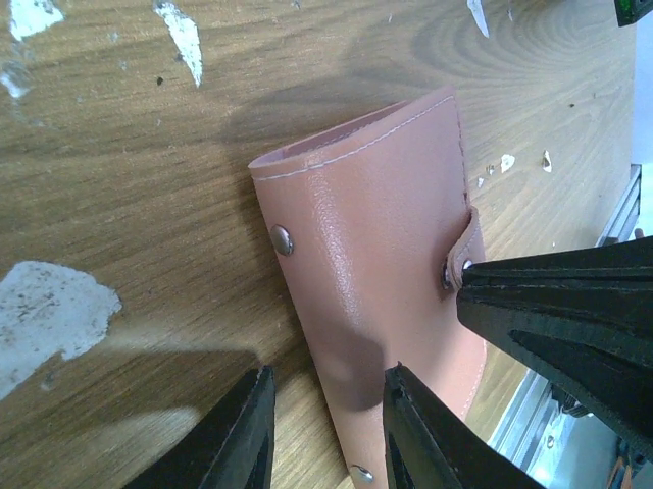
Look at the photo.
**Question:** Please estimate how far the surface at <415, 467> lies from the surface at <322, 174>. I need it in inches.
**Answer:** ~2.2 in

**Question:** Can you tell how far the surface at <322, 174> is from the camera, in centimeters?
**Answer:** ~7.7 cm

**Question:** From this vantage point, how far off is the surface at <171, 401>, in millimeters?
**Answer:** ~81 mm

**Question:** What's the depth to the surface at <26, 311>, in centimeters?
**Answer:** ~6.2 cm

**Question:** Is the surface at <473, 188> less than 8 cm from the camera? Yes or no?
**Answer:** no

